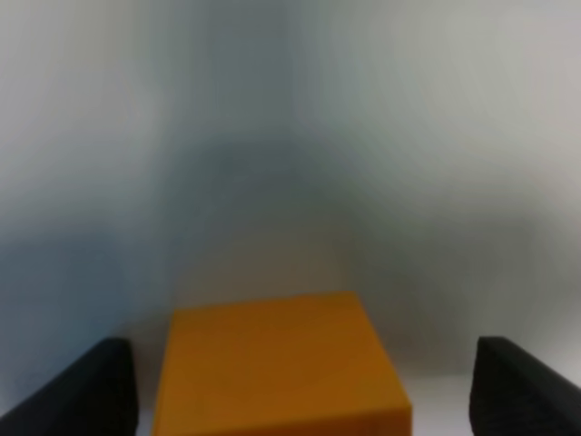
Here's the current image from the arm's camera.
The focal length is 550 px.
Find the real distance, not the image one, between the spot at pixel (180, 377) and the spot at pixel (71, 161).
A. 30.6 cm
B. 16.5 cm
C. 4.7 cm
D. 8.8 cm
C. 4.7 cm
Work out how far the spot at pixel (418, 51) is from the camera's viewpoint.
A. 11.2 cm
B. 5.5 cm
A. 11.2 cm
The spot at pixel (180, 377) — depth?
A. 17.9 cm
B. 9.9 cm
B. 9.9 cm
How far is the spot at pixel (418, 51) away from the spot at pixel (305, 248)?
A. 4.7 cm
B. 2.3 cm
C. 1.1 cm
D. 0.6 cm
A. 4.7 cm
